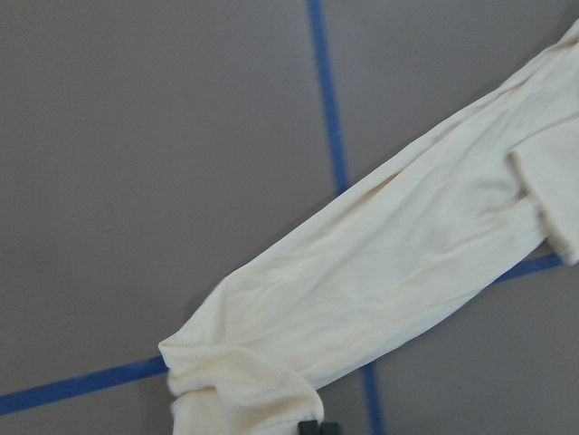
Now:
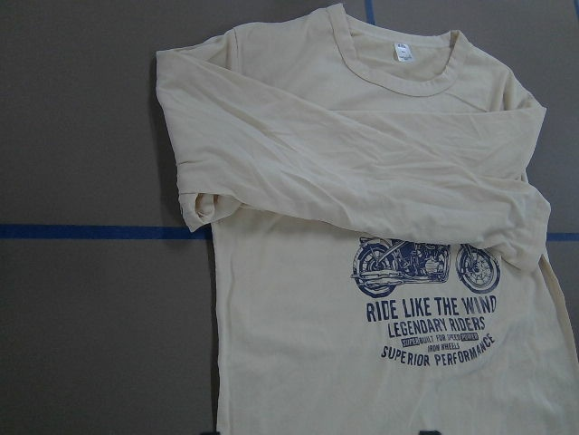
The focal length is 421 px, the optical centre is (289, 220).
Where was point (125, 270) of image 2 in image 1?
[562, 294]
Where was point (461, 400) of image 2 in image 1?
out of view
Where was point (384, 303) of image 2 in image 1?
out of view
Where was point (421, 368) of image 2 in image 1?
out of view
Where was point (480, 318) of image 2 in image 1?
out of view
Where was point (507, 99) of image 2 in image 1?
out of view
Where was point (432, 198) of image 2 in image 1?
out of view
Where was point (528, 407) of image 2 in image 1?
out of view
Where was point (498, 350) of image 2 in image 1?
out of view
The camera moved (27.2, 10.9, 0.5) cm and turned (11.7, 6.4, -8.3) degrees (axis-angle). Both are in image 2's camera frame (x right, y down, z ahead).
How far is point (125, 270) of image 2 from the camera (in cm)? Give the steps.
Match in image 1: (562, 294)
Lens distortion: small
Without the rotation = (562, 294) rotated by (-11.7, -6.4, 8.3) degrees = (495, 416)
Shift in x = 495 - 125 = 370 px
Pixels from centre = 495 - 289 = 206 px
Depth = (focal length * move right - pixels from centre * move ahead) / shift = (421 * 27.2 - 206 * 0.5) / 370 = (11451.2 - 103) / 370 = 11348.2 / 370 = 30.7 cm
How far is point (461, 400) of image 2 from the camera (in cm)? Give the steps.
Match in image 1: out of view, so can't triangulate
Depth by eye ~ 38.7 cm
